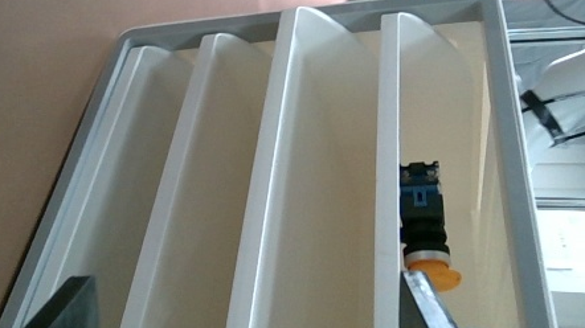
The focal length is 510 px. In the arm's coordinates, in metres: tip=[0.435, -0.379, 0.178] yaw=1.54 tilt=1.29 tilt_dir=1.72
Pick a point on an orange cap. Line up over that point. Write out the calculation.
Orange cap: pixel (428, 225)
Going straight down, the gripper lands: left of the image
Offset right in the image ≈ 0.179 m
Offset up in the image ≈ -0.009 m
Image right, in the arm's axes = (cos(yaw), sin(yaw)) = (cos(1.54), sin(1.54)) = (0.031, 1.000)
Image up, in the arm's axes = (-sin(yaw), cos(yaw)) = (-1.000, 0.031)
Move = offset right × image right + offset up × image up = 0.179 × (0.031, 1.000) + (-0.009) × (-1.000, 0.031) = (0.015, 0.179) m
Goal = tip + move = (0.435, -0.379) + (0.015, 0.179) = (0.450, -0.200) m
Length of the move = √(0.015² + 0.179²) = 0.180 m
Already lined up (within 0.02 m)? 0.180 ≥ 0.02, so no
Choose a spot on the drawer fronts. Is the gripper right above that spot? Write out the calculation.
Drawer fronts: pixel (293, 206)
Going straight down, the gripper lands: left of the image
Offset right in the image ≈ 0.153 m
Offset up in the image ≈ 0.004 m
Image right, in the arm's axes = (cos(yaw), sin(yaw)) = (cos(1.54), sin(1.54)) = (0.031, 1.000)
Image up, in the arm's axes = (-sin(yaw), cos(yaw)) = (-1.000, 0.031)
Move = offset right × image right + offset up × image up = 0.153 × (0.031, 1.000) + 0.004 × (-1.000, 0.031) = (0.001, 0.153) m
Goal = tip + move = (0.435, -0.379) + (0.001, 0.153) = (0.436, -0.226) m
Length of the move = √(0.001² + 0.153²) = 0.153 m
Lined up (within 0.02 m)? 0.153 ≥ 0.02, so no
